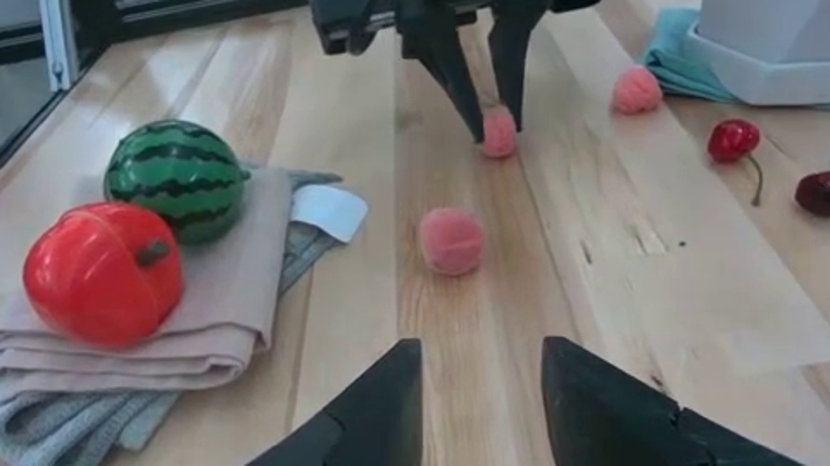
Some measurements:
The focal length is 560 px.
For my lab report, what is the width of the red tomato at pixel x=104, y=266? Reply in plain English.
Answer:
About 2.3 inches, judging by the image.
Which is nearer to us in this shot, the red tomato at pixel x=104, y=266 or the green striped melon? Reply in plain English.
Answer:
The closer one is the red tomato.
